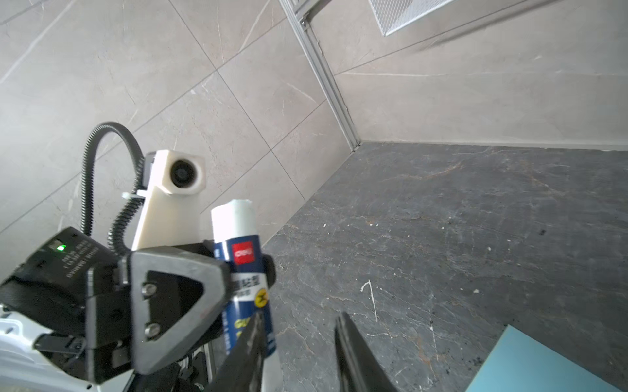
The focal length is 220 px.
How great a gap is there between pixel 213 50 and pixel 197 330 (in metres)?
0.670

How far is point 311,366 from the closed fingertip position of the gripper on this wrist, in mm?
332

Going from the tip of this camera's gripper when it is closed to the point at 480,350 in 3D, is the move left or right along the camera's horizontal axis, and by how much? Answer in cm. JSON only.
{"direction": "right", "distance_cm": 21.5}

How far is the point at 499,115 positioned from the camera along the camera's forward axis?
44.0 cm

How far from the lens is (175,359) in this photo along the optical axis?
12.5 cm

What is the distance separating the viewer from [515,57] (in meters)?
0.370

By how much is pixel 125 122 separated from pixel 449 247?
0.737 metres

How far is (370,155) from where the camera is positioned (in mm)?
693

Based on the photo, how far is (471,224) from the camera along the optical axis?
14.48 inches

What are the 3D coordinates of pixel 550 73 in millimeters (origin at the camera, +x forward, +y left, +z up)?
(350, -399, 184)

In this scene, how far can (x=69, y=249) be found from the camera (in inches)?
7.17

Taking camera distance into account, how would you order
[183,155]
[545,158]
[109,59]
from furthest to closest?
[109,59]
[545,158]
[183,155]

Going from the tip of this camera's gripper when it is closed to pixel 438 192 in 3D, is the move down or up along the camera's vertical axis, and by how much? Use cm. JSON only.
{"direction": "up", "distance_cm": 5.7}

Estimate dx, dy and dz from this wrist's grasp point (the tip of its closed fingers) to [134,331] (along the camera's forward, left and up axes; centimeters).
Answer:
(3.5, 9.6, -2.4)

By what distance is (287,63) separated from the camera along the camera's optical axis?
2.262 feet

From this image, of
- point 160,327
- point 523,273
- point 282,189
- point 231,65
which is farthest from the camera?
point 282,189

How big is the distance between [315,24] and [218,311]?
30.24 inches

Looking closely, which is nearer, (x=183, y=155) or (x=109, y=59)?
(x=183, y=155)

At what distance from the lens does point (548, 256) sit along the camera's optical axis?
28.5cm

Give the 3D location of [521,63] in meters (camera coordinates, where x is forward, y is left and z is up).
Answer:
(0.369, -0.371, 0.209)

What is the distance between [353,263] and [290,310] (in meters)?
0.157

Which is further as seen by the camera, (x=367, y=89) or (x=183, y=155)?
(x=367, y=89)

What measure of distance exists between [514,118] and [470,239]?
0.259 metres

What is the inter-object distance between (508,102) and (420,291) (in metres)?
0.376

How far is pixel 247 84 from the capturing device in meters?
0.647

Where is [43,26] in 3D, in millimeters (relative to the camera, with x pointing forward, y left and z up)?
(453, 529, 330)

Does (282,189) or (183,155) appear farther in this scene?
(282,189)
